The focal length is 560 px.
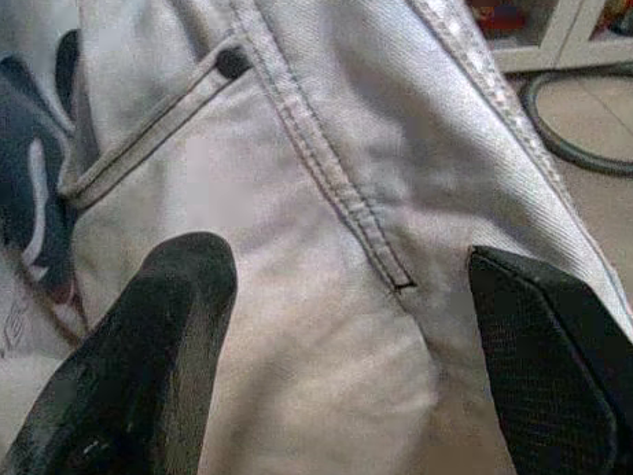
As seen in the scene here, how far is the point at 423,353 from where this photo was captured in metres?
0.153

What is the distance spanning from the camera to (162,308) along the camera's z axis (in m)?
0.074

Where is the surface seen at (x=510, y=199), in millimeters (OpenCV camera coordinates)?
(39, -8, 114)

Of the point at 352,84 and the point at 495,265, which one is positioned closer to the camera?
the point at 495,265

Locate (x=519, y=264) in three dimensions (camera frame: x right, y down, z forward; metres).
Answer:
(0.033, 0.004, 0.095)

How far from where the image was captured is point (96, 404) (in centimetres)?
6.1

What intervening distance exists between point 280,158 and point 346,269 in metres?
0.035

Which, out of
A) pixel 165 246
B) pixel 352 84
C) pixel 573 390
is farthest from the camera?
pixel 352 84

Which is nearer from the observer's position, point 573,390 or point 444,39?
point 573,390

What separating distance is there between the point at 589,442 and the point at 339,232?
8.5 cm

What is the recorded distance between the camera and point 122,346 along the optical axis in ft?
0.221

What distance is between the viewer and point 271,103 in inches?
5.81

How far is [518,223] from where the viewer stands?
116 millimetres

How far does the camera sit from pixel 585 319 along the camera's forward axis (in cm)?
7.5

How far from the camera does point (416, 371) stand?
15.4 centimetres

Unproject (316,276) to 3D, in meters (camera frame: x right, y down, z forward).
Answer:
(0.000, 0.010, 0.147)

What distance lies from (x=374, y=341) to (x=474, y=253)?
53mm

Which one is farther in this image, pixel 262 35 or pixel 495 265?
pixel 262 35

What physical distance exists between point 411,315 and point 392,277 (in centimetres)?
1.2

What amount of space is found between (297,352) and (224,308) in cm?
5.7

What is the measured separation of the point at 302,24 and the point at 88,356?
10.1cm

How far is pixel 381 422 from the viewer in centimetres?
16.2

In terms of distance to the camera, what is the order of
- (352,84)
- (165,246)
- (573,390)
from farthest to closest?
(352,84) > (165,246) > (573,390)
